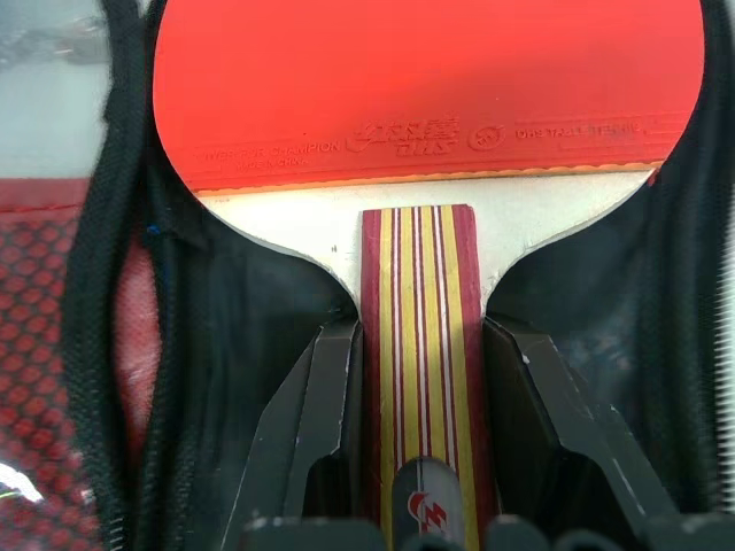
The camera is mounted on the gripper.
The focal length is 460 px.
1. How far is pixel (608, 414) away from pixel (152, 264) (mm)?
105 mm
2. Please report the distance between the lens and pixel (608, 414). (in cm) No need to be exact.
6 cm
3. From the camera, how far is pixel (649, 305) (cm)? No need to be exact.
11 cm
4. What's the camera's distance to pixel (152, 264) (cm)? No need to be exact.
12 cm
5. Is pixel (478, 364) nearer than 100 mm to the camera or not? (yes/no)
yes
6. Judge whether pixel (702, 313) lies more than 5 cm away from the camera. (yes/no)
yes
